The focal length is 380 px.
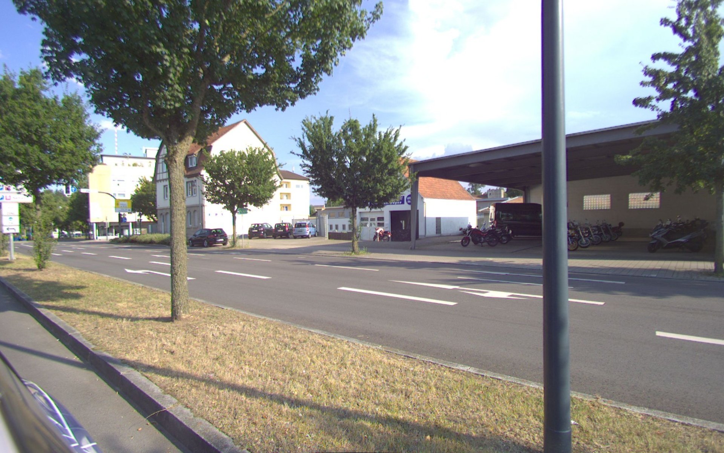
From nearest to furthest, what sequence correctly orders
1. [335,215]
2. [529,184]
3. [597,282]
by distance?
[597,282] → [529,184] → [335,215]

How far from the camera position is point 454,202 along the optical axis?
3702cm

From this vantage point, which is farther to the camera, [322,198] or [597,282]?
[322,198]

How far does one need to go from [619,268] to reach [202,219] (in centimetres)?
3393

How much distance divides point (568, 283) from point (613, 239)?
19.7 metres

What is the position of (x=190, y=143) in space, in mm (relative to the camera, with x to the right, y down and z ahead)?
(-2265, -1082, 5131)

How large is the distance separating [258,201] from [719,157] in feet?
77.2

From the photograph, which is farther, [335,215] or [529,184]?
[335,215]

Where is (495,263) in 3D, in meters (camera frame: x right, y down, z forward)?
(5.40, 1.44, 14.63)

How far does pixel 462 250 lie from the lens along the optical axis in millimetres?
20183

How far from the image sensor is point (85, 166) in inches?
487

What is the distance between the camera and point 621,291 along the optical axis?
8.36 metres

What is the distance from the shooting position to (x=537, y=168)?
24.5 m

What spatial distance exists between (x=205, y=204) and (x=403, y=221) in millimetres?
21632

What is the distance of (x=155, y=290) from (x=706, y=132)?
16557 millimetres

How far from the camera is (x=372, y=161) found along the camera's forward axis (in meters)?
18.2

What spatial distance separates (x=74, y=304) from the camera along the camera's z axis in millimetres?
6665

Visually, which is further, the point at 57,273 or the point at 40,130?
the point at 57,273

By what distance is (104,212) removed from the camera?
219 feet

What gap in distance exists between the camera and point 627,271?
11.6m

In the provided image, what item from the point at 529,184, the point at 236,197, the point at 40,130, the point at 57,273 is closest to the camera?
the point at 40,130

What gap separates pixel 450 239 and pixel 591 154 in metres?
13.5

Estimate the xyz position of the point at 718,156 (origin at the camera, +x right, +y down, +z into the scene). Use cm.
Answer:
(988, -183, 1025)
